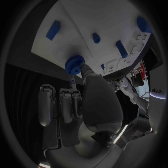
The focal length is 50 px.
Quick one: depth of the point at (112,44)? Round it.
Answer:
Approx. 9 cm
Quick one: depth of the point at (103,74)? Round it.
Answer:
Approx. 32 cm
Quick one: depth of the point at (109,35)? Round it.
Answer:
Approx. 7 cm
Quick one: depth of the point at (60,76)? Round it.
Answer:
Approx. 24 cm
